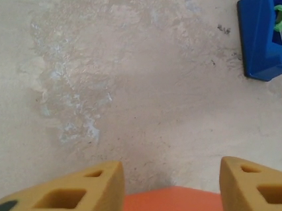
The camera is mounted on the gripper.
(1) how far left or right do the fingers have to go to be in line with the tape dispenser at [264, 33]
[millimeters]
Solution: 156 millimeters to the right
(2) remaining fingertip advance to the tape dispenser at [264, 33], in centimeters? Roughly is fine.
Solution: around 34 centimeters
